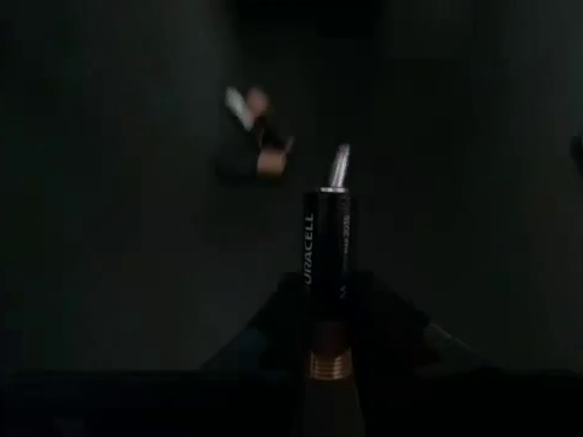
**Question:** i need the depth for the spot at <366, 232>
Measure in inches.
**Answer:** About 10.0in.

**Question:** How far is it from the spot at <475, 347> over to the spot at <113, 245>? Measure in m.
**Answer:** About 0.230m, straight-line.

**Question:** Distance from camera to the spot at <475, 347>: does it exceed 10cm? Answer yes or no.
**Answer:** yes

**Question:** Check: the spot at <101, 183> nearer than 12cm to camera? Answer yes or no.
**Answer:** no

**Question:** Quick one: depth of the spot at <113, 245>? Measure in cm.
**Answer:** Its depth is about 25.2cm.

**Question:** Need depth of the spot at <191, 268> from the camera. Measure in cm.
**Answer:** Approximately 24.7cm.

